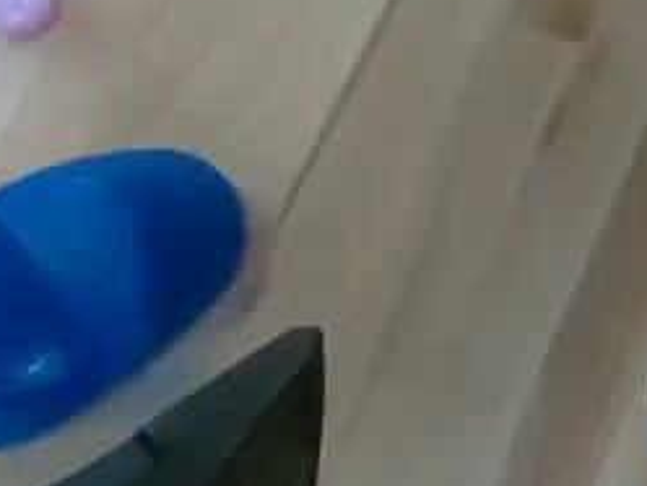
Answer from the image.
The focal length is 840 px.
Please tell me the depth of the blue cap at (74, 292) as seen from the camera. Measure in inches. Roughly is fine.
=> 6 inches.
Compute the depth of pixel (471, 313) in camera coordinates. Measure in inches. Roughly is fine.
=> 15 inches.
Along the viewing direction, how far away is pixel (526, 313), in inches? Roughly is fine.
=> 15 inches.
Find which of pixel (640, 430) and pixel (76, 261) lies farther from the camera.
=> Pixel (640, 430).
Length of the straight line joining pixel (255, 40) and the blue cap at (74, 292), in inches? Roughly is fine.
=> 5 inches.
